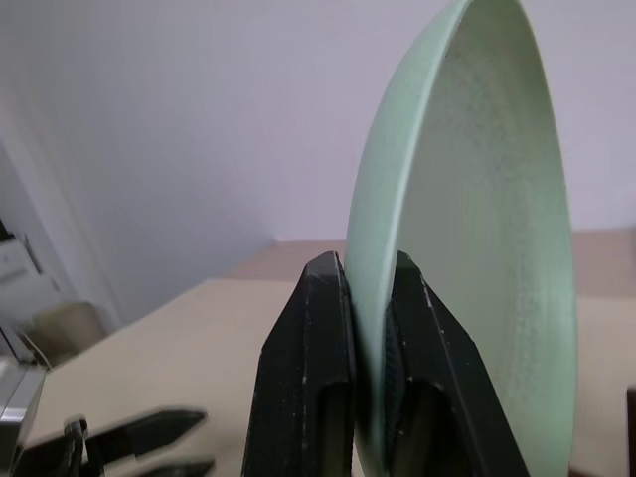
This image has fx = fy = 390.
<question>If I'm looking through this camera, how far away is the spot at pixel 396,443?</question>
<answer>0.061 metres</answer>
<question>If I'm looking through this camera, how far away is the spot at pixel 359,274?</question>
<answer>0.071 metres</answer>
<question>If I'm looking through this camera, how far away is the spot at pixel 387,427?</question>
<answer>0.063 metres</answer>
